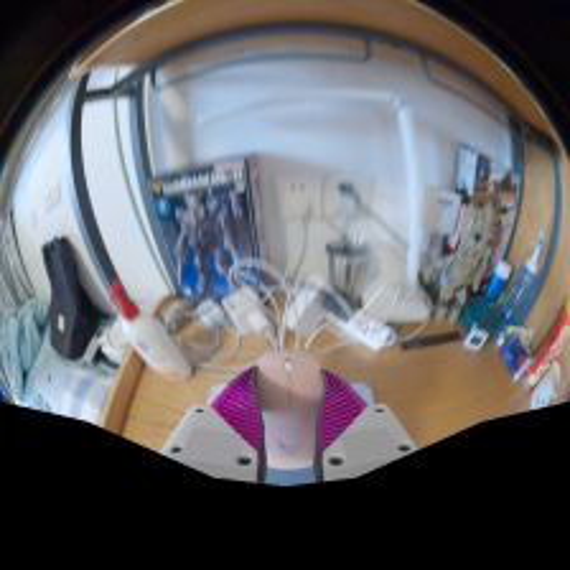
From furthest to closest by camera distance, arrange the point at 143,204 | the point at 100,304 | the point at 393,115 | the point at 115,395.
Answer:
the point at 100,304, the point at 143,204, the point at 393,115, the point at 115,395

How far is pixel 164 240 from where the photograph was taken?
436mm

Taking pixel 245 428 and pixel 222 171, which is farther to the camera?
pixel 222 171

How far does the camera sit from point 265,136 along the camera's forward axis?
0.380 metres

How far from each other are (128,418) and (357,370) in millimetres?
484

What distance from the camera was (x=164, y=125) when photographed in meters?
0.349

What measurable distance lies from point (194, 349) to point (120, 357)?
1.019 feet

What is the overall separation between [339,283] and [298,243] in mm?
140

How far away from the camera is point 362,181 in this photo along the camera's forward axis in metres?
0.424

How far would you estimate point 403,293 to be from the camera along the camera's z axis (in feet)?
1.629

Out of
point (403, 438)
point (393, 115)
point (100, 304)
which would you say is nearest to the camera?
point (403, 438)

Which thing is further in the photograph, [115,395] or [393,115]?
[393,115]

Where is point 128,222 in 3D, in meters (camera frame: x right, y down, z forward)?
(-0.439, -0.172, 0.489)

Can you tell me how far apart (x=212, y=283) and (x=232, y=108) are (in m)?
0.401

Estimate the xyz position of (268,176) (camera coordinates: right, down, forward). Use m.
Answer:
(-0.036, -0.228, 0.433)

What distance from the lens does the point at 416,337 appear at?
1.392ft

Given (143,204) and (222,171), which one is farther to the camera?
(143,204)

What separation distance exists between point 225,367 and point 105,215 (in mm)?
573

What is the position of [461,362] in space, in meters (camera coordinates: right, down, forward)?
(0.389, 0.173, 0.347)

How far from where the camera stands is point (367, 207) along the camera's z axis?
45.7 cm

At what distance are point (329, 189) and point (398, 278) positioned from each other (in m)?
0.298

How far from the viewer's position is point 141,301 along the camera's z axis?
682mm

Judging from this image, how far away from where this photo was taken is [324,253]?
1.754 feet
